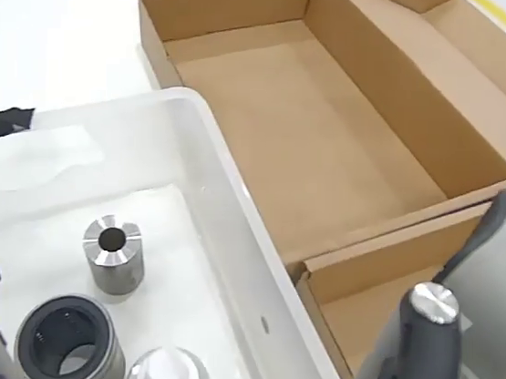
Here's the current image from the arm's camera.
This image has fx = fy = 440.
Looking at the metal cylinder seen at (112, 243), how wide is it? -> 35 mm
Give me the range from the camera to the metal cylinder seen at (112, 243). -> 294 mm
